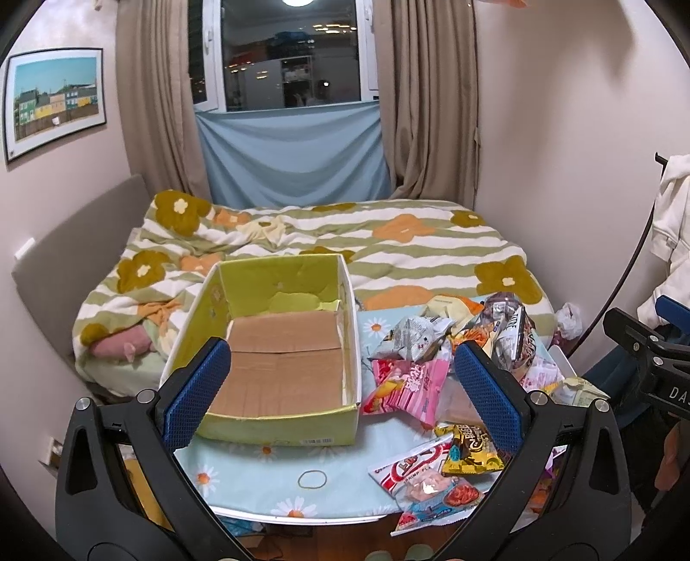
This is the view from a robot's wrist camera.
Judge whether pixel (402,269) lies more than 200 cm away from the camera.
No.

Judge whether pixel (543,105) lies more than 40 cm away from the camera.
Yes.

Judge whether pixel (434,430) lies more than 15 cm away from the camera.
Yes.

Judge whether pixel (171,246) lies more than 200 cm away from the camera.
No.

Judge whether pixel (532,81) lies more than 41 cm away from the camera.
Yes.

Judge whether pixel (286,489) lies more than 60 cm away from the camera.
No.

